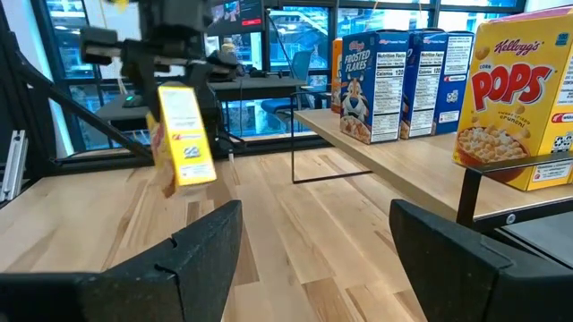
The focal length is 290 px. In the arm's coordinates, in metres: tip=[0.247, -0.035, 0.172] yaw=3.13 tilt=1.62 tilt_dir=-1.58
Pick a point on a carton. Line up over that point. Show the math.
Carton: pixel (428, 39)
Where the gripper would land: below the image
Gap right in the image ≈ 0.138 m
Gap up in the image ≈ 0.242 m
Image right, in the arm's axes = (cos(yaw), sin(yaw)) = (cos(3.13), sin(3.13)) = (-1.000, 0.012)
Image up, in the arm's axes = (-sin(yaw), cos(yaw)) = (-0.012, -1.000)
Move = gap right × image right + gap up × image up = 0.138 × (-1.000, 0.012) + 0.242 × (-0.012, -1.000) = (-0.141, -0.240) m
Goal = tip + move = (0.247, -0.035) + (-0.141, -0.240) = (0.106, -0.275) m
Length of the move = √((-0.141)² + (-0.240)²) = 0.278 m
Lined up to begin with (within 0.02 m)? 0.278 ≥ 0.02, so no
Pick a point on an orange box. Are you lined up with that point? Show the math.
Orange box: pixel (333, 105)
Where the gripper would land: below the image
Gap right in the image ≈ 0.062 m
Gap up in the image ≈ 0.429 m
Image right, in the arm's axes = (cos(yaw), sin(yaw)) = (cos(3.13), sin(3.13)) = (-1.000, 0.012)
Image up, in the arm's axes = (-sin(yaw), cos(yaw)) = (-0.012, -1.000)
Move = gap right × image right + gap up × image up = 0.062 × (-1.000, 0.012) + 0.429 × (-0.012, -1.000) = (-0.067, -0.428) m
Goal = tip + move = (0.247, -0.035) + (-0.067, -0.428) = (0.180, -0.463) m
Length of the move = √((-0.067)² + (-0.428)²) = 0.433 m
Lined up (within 0.02 m)? 0.433 ≥ 0.02, so no
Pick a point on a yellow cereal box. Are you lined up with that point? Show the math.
Yellow cereal box: pixel (516, 119)
Where the gripper would land: below the image
Gap right in the image ≈ 0.156 m
Gap up in the image ≈ 0.115 m
Image right, in the arm's axes = (cos(yaw), sin(yaw)) = (cos(3.13), sin(3.13)) = (-1.000, 0.012)
Image up, in the arm's axes = (-sin(yaw), cos(yaw)) = (-0.012, -1.000)
Move = gap right × image right + gap up × image up = 0.156 × (-1.000, 0.012) + 0.115 × (-0.012, -1.000) = (-0.157, -0.113) m
Goal = tip + move = (0.247, -0.035) + (-0.157, -0.113) = (0.090, -0.148) m
Length of the move = √((-0.157)² + (-0.113)²) = 0.193 m
Lined up (within 0.02 m)? 0.193 ≥ 0.02, so no
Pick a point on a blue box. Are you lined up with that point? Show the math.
Blue box: pixel (460, 38)
Where the gripper would land: below the image
Gap right in the image ≈ 0.183 m
Gap up in the image ≈ 0.259 m
Image right, in the arm's axes = (cos(yaw), sin(yaw)) = (cos(3.13), sin(3.13)) = (-1.000, 0.012)
Image up, in the arm's axes = (-sin(yaw), cos(yaw)) = (-0.012, -1.000)
Move = gap right × image right + gap up × image up = 0.183 × (-1.000, 0.012) + 0.259 × (-0.012, -1.000) = (-0.186, -0.257) m
Goal = tip + move = (0.247, -0.035) + (-0.186, -0.257) = (0.061, -0.292) m
Length of the move = √((-0.186)² + (-0.257)²) = 0.317 m
Lined up (within 0.02 m)? 0.317 ≥ 0.02, so no
